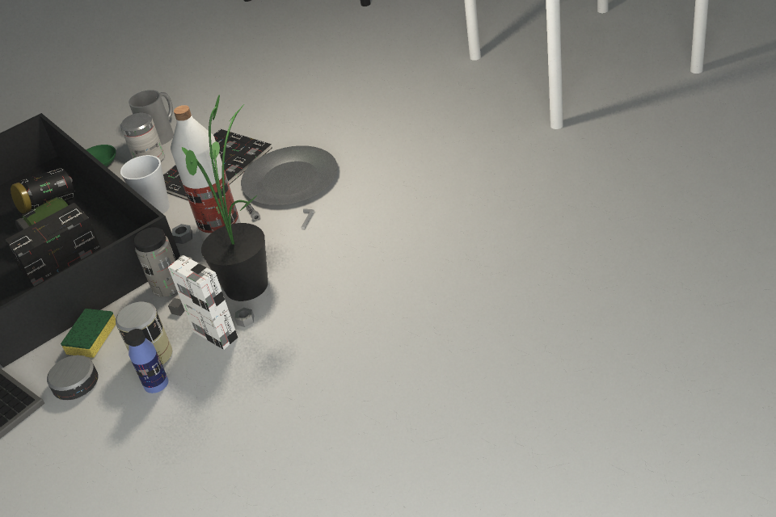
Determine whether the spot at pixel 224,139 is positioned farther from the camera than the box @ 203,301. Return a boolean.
True
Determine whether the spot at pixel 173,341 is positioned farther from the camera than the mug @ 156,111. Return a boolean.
False
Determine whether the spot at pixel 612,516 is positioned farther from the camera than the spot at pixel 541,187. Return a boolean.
False
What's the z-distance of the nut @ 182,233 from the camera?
2.03 m.
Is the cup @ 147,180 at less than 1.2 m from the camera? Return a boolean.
False
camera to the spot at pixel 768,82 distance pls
2.18 m.
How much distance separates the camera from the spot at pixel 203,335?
1.81 m.
